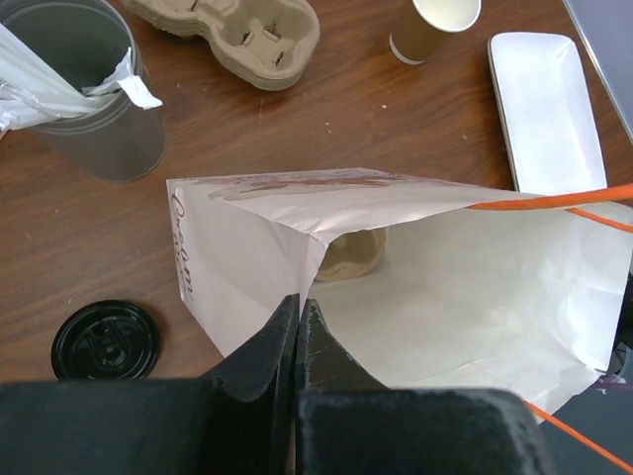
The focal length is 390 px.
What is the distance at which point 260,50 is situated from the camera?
44.2cm

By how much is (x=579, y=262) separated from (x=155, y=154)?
0.389 m

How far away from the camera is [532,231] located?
234 millimetres

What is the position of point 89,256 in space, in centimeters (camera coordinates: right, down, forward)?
(-24.2, 1.7, 39.7)

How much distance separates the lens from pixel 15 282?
0.378m

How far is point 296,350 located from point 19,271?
1.341ft

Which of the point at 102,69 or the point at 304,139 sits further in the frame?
the point at 304,139

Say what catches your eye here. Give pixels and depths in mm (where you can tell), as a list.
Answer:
- cup carrier (237, 25): 418 mm
- white bag (247, 247)
- paper bag (455, 287)

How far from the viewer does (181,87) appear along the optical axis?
44.0 cm

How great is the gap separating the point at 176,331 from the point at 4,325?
0.160 meters

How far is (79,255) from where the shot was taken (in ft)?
1.294

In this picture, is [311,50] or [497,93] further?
[497,93]

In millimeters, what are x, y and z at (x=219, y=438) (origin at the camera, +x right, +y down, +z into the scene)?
(-11, 21, 41)

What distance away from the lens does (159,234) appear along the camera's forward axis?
416 mm

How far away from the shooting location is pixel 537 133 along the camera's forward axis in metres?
0.528

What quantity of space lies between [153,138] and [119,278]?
0.150m

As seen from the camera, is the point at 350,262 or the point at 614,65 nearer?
the point at 350,262

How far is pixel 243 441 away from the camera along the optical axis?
1.96 inches
